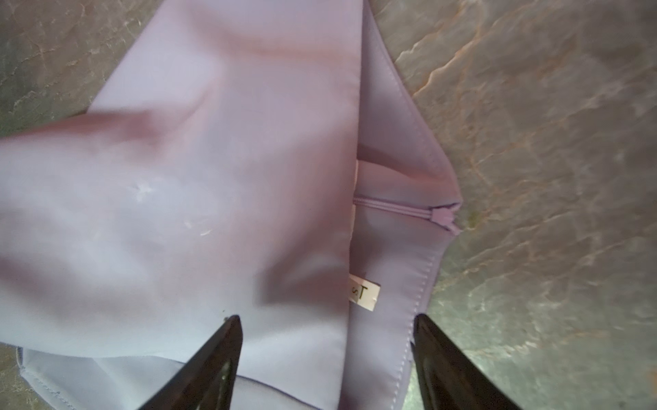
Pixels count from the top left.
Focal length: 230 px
Straight-line distance, the waistband at pixel (x=398, y=320) to point (x=521, y=86)?
1) 14.0 cm
2) 28.9 cm
1
Straight-line distance, point (x=249, y=365) to point (x=401, y=206)?
1) 2.6 cm
2) 11.6 cm
3) 5.5 cm
2
Straight-line distance, point (x=207, y=313) to point (x=92, y=166)?
1) 8.3 cm
2) 5.6 cm
3) 2.5 cm
4) 3.8 cm
1
Straight-line distance, point (x=82, y=189) to point (x=62, y=167) in centimeters?
1.4 cm.
What's the distance to the waistband at pixel (x=398, y=320) from the camera position?
1) 13.6 cm
2) 28.6 cm
1
closer one? point (x=401, y=206) / point (x=207, y=313)
1) point (x=207, y=313)
2) point (x=401, y=206)
1
